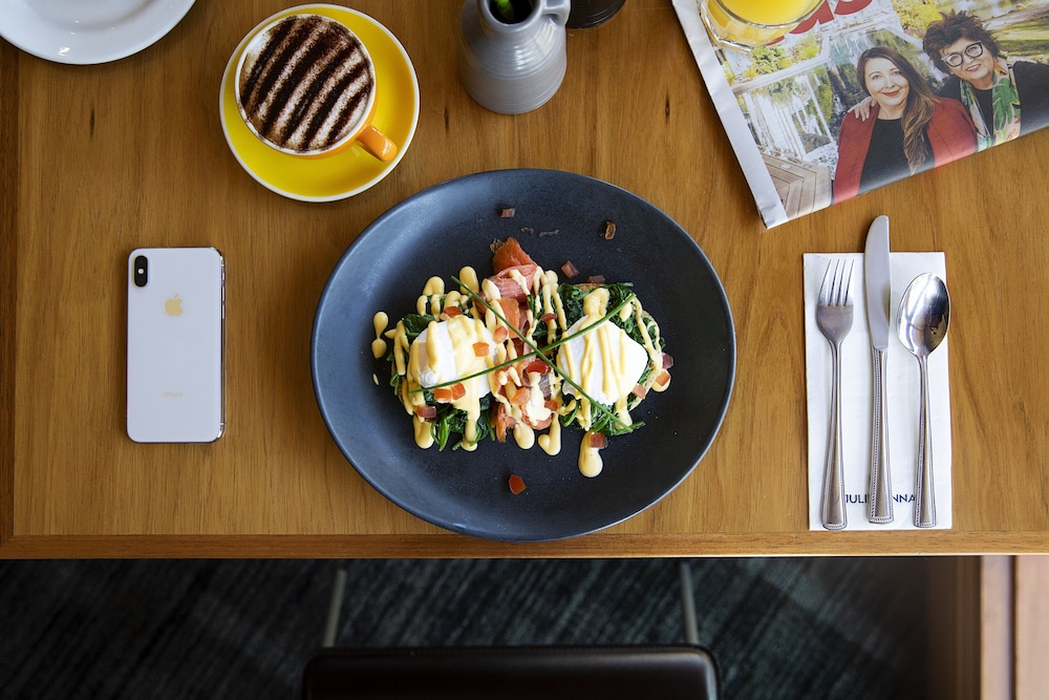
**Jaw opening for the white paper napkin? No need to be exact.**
105 mm

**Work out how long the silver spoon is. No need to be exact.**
188 mm

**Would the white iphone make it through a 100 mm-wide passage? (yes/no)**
yes

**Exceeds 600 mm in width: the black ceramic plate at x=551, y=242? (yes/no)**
no

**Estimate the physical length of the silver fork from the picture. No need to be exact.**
200 mm

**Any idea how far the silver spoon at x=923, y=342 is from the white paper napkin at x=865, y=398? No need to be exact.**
58 mm

